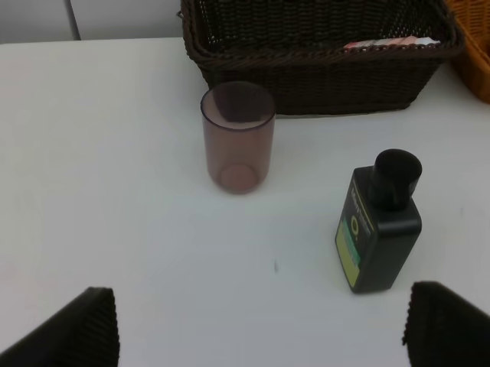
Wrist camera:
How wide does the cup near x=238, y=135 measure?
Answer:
approx. 63 mm
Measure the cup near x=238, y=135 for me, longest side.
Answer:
approx. 111 mm
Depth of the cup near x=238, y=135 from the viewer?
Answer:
approx. 403 mm
